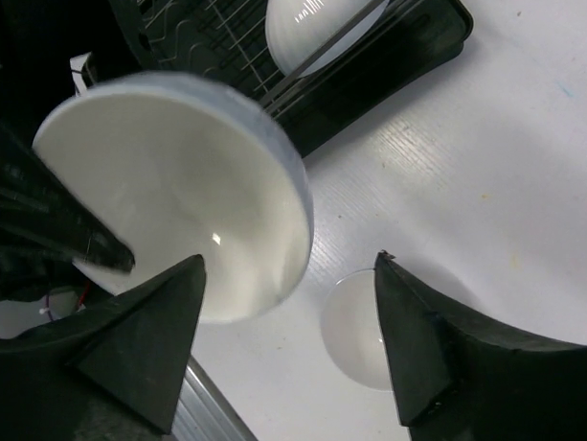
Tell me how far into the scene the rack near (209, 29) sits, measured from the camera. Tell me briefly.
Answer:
It's about 0.441 m away.
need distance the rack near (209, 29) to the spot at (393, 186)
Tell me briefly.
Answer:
~0.281 m
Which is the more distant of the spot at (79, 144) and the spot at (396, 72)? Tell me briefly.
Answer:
The spot at (396, 72) is the farther one.
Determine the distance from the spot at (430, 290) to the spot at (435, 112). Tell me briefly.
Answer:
They're about 0.337 m apart.
